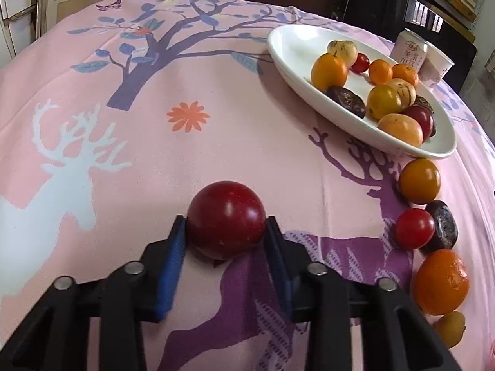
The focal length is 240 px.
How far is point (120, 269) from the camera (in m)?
0.076
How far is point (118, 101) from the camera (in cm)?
18.6
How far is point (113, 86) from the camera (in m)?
0.200
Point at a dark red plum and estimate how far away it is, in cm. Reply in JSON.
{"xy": [226, 220], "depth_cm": 9.8}
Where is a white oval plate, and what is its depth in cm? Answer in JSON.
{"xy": [291, 43], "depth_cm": 26.5}
